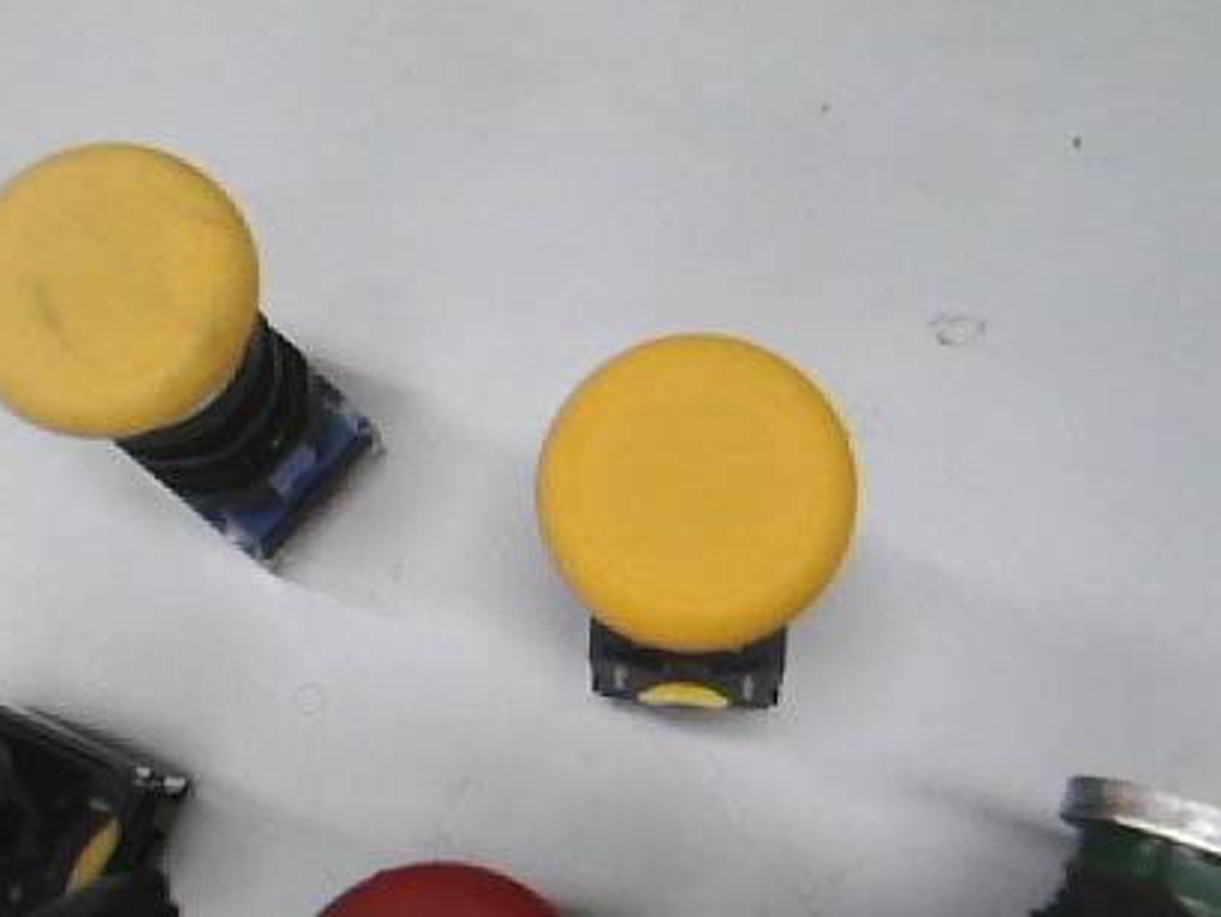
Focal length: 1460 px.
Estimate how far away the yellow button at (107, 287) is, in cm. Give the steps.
Physical size ≈ 3.7 cm
Endpoints: (107, 144), (107, 436)
Apparent size = 436 − 144 = 292 px
Depth = focal length × physical size ÷ apparent size = 1460 × 3.7 ÷ 292 = 18.5 cm
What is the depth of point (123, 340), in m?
0.180
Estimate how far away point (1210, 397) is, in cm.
24.9
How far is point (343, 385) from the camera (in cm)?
25.6
